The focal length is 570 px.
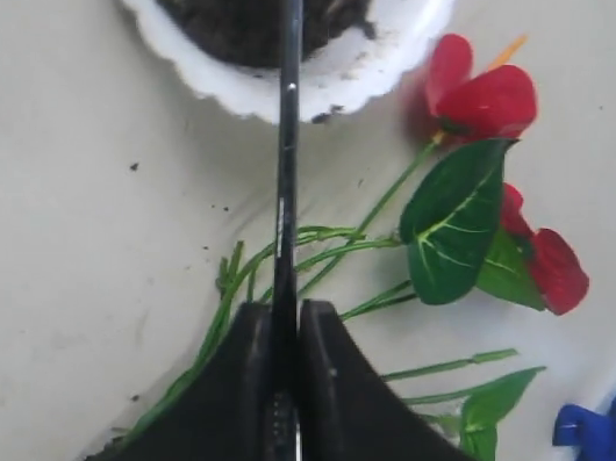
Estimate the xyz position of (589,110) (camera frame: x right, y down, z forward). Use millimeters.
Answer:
(202, -86, 416)

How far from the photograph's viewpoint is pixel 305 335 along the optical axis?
0.11 metres

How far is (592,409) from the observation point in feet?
1.93

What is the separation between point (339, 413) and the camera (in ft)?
0.26

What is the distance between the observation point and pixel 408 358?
15.25 inches

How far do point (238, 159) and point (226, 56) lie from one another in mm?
87

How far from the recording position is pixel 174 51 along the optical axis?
137mm

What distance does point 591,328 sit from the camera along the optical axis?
533mm

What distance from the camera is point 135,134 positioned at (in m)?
0.22

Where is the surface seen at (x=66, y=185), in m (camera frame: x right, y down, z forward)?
(-0.092, -0.017, 0.215)

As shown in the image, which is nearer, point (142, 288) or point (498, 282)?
point (142, 288)

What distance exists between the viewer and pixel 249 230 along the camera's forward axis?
0.896ft

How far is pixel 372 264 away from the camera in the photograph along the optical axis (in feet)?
1.10

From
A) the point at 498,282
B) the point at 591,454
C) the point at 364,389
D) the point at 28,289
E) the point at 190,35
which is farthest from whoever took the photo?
the point at 591,454

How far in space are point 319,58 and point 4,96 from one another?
10.8 centimetres

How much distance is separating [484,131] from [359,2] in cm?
12.3

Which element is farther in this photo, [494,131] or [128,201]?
[494,131]

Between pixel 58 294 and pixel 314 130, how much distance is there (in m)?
0.14

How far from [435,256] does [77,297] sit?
16.0 centimetres

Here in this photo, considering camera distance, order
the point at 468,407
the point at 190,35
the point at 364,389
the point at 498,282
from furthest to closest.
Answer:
the point at 498,282 → the point at 468,407 → the point at 190,35 → the point at 364,389

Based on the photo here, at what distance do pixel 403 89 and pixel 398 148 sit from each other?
32 mm

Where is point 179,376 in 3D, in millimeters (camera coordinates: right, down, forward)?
(-62, 70, 279)
